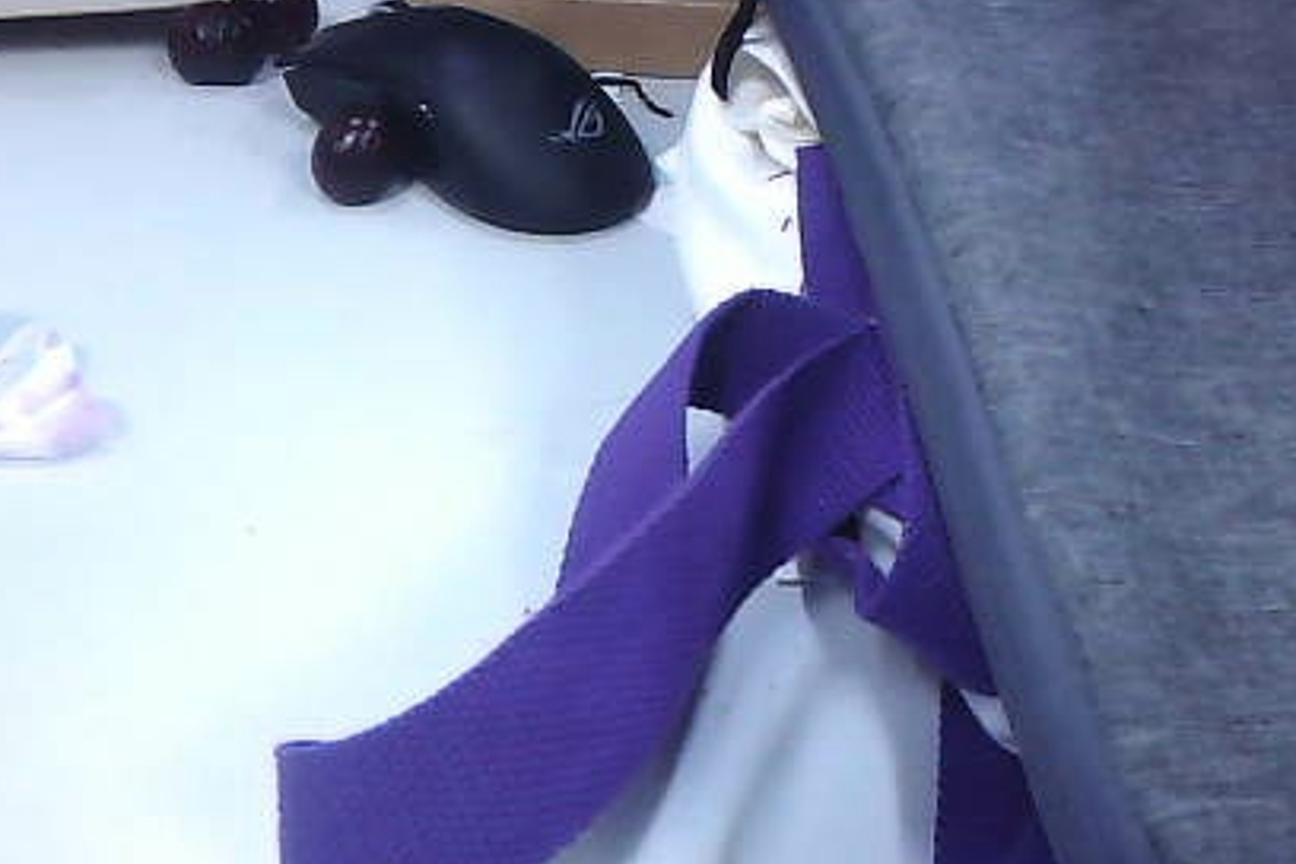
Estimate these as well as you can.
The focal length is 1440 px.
How wide is the black mouse at (525, 141), so I know how far to open the claw (inches)?
Answer: 2.1 in
Okay, and how long is the black mouse at (525, 141) (inches)?
Answer: 4.3 in
For the purple strap at (411, 814) and the black mouse at (525, 141), which is farther from the camera?
Answer: the black mouse
